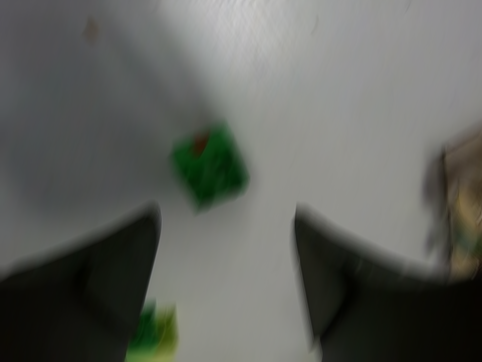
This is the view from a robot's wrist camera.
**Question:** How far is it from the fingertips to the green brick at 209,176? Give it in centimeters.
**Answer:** 2.2 cm

